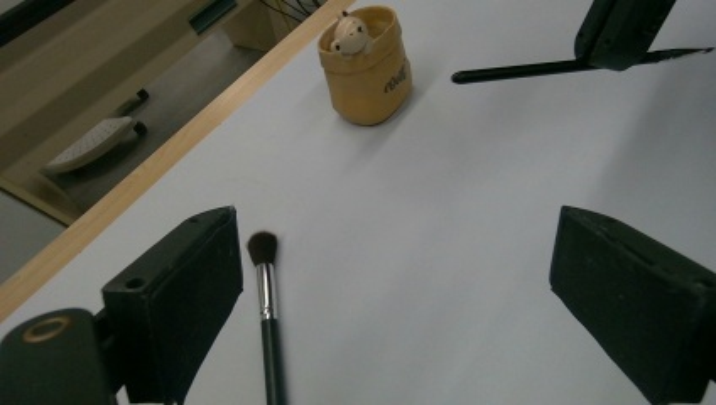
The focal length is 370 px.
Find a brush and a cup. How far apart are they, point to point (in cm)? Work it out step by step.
Brush: at (265, 311), depth ≈ 25.8 cm
Cup: at (367, 68), depth ≈ 31.0 cm
Offset in the image plane ≈ 20.4 cm
Depth offset = 31.0 - 25.8 = 5.2 cm
Total distance = √(offset in the image plane² + depth offset²) = √(20.4² + 5.2²) = 21.1 cm
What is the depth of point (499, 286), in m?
0.230
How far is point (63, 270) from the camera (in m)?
0.369
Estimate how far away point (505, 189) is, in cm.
27.0
